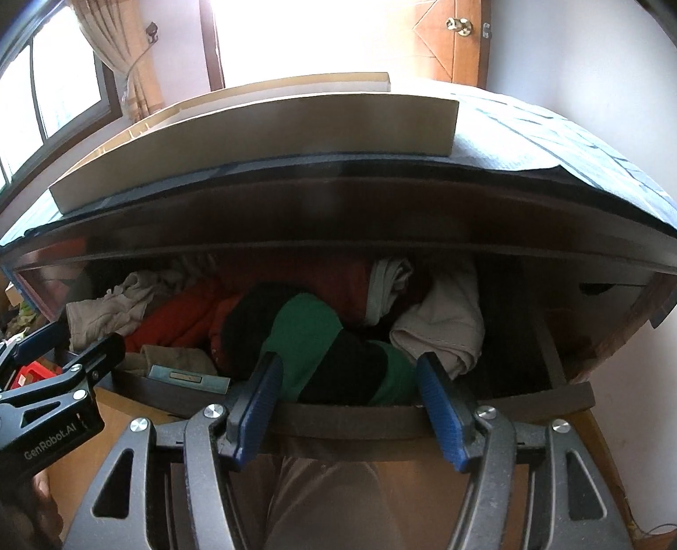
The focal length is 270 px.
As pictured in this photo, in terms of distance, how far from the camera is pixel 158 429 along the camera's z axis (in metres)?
0.062

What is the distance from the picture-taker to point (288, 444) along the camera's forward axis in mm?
92

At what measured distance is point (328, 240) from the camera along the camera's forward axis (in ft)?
0.421

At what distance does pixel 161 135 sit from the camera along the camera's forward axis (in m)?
0.126

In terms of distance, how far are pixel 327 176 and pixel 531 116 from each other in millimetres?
351

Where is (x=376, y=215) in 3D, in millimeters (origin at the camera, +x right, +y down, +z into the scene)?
(17, -27, 121)

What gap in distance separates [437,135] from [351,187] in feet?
0.174

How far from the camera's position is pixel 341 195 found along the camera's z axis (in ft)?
0.389

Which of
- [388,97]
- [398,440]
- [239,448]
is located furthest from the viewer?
[388,97]

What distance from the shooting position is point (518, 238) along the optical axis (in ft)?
0.378

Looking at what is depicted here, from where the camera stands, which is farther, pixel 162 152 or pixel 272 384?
pixel 162 152

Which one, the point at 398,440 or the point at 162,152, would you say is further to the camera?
the point at 162,152

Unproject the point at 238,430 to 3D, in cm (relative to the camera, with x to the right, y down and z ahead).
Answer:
(-2.8, 4.2, 6.3)

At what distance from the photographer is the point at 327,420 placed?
9.5cm

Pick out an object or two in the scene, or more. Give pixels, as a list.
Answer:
- green-and-black striped garment (326, 359)

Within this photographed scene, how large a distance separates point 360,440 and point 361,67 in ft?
4.391

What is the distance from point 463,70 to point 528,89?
23.4cm

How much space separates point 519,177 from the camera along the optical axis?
4.02 inches
